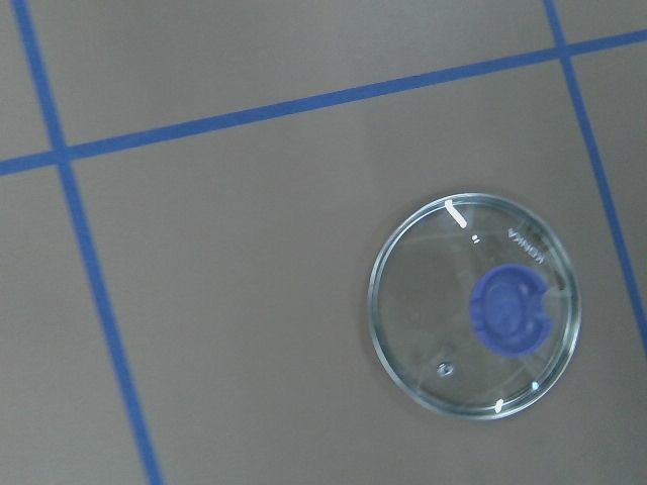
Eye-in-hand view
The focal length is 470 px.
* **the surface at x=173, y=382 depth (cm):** 33
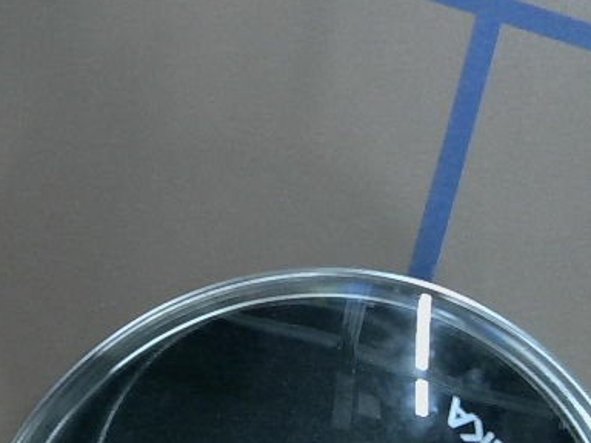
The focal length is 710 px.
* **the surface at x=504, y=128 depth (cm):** 27
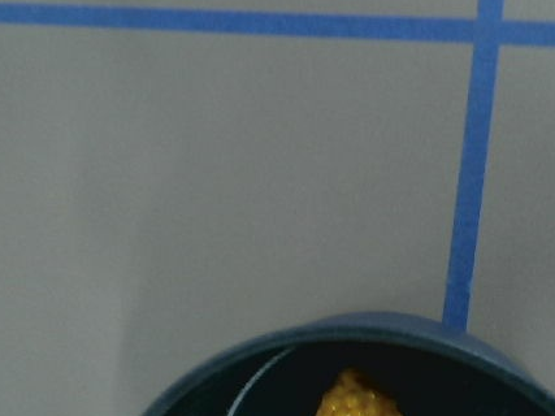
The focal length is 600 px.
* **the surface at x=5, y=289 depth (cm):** 29
